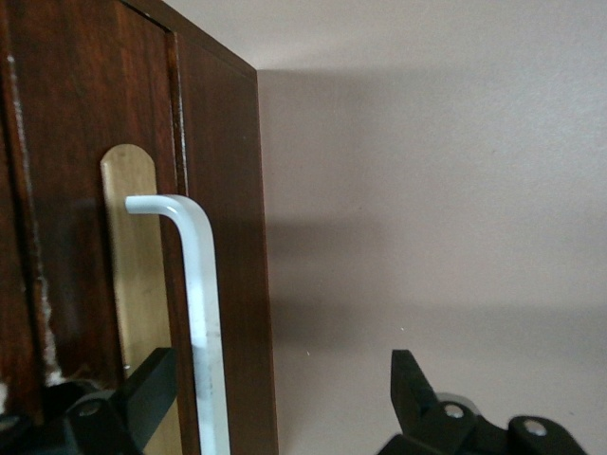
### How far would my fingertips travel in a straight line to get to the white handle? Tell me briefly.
Around 81 millimetres to the white handle.

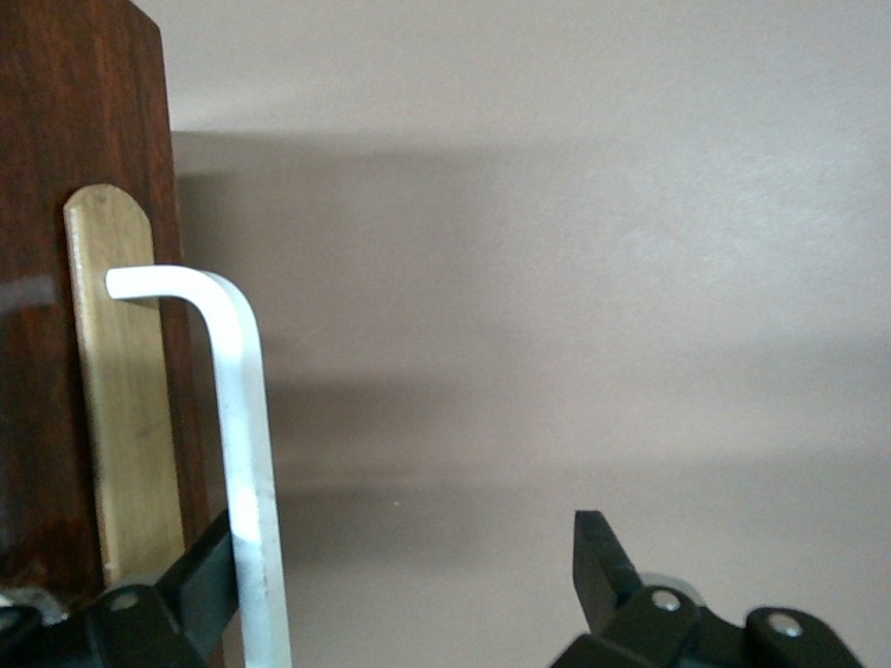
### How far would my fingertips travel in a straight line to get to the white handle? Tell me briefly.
Around 91 millimetres to the white handle.

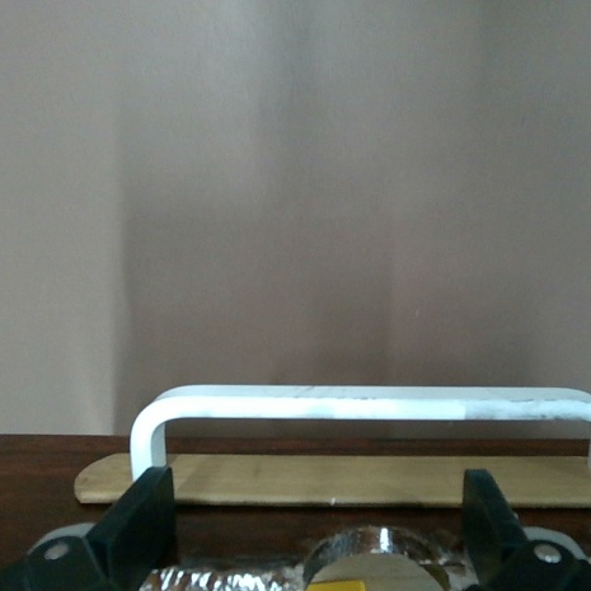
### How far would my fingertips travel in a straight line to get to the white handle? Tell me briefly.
Around 34 millimetres to the white handle.

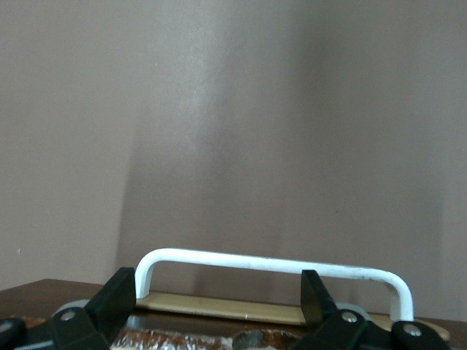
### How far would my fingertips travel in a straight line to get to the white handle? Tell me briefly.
Around 126 millimetres to the white handle.

